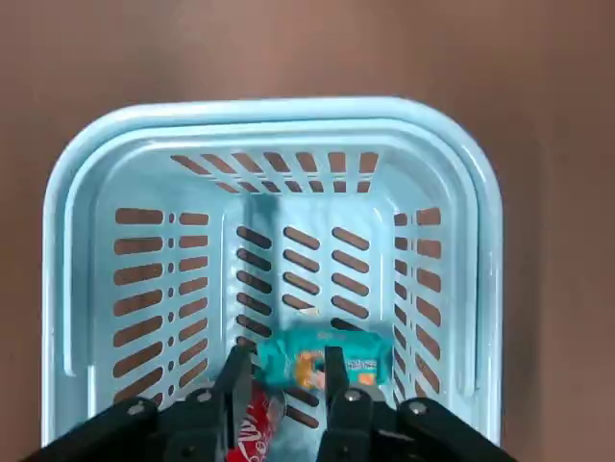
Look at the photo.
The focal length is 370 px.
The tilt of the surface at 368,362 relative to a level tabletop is 5°.
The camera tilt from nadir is 7°.
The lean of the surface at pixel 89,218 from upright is 13°.
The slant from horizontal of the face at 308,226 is 1°.
